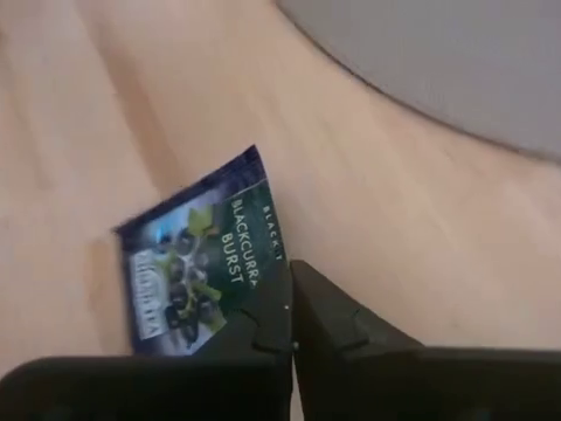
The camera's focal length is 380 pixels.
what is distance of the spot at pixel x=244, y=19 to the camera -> That's 174 mm.
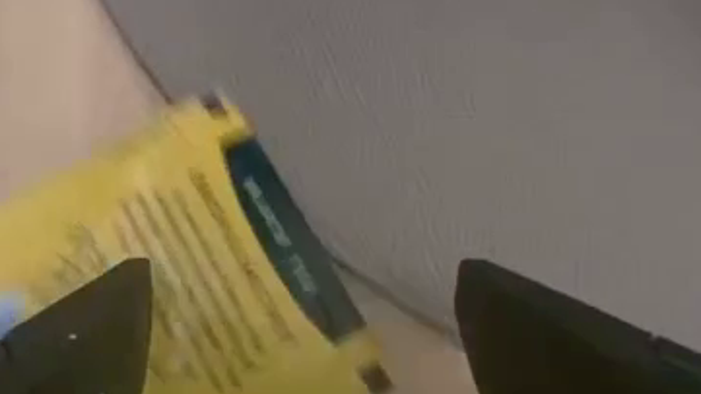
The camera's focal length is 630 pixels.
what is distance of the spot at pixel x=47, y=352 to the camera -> That's 66 mm.
